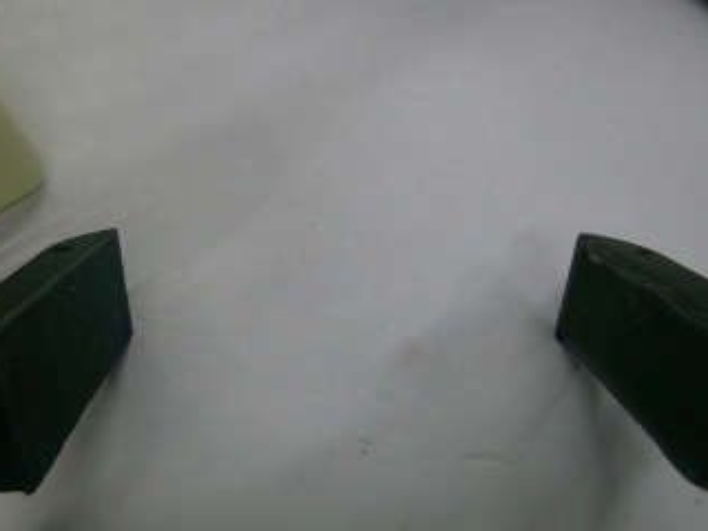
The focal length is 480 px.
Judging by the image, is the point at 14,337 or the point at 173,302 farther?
the point at 173,302

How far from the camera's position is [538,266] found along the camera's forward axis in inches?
4.37

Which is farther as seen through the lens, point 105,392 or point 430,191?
point 430,191

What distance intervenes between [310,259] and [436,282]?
0.092ft

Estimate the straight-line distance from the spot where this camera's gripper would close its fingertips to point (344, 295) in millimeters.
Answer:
10

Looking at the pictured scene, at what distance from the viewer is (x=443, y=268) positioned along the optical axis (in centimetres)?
10.8

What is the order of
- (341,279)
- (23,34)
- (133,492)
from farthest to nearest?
(23,34) > (341,279) > (133,492)

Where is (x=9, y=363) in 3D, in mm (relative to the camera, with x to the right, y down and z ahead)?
(-44, 13, 57)

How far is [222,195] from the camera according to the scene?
111 mm

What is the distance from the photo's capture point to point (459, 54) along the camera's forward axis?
0.138 m

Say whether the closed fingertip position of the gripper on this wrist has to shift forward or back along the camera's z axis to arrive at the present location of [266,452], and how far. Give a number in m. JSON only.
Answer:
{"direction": "back", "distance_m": 0.023}

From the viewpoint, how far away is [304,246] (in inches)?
4.22

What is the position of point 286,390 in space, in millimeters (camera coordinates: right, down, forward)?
(-13, 25, 94)

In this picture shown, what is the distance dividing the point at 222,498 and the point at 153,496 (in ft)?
0.041

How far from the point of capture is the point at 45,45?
0.412ft

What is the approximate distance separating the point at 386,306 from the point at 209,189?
5.0 centimetres

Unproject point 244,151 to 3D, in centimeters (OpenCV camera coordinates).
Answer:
(-2.7, -2.8, 11.7)

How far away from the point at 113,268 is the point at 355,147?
0.213 feet

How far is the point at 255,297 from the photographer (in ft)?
0.332

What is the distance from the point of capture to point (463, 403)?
0.096m

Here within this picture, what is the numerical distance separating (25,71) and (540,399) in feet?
0.490

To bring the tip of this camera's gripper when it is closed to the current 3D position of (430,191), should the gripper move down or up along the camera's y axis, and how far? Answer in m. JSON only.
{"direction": "up", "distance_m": 0.020}

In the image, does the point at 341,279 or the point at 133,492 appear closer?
the point at 133,492

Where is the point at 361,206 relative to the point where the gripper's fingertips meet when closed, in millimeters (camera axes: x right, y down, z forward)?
(1, -16, 1)

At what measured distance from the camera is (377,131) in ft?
0.404

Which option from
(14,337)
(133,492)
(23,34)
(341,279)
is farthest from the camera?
(23,34)
